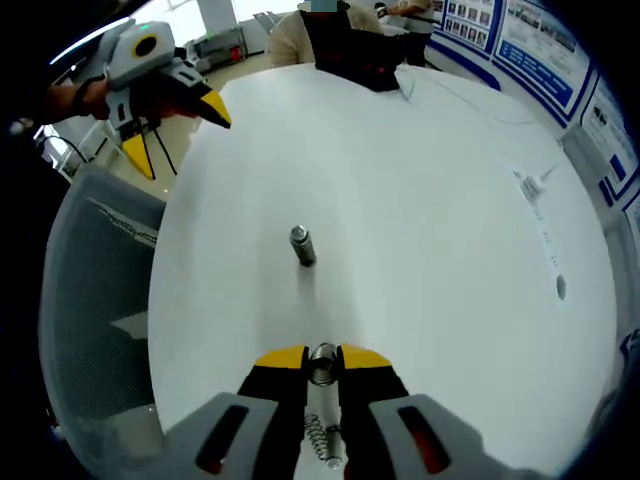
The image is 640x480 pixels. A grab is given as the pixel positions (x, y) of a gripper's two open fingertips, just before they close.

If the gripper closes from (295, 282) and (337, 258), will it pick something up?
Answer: No

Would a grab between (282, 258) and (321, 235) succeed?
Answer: Yes

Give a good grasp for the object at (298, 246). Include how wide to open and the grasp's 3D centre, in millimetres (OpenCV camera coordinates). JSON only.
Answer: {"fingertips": [[284, 257], [325, 242]], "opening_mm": 37, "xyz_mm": [-16, 2, 178]}

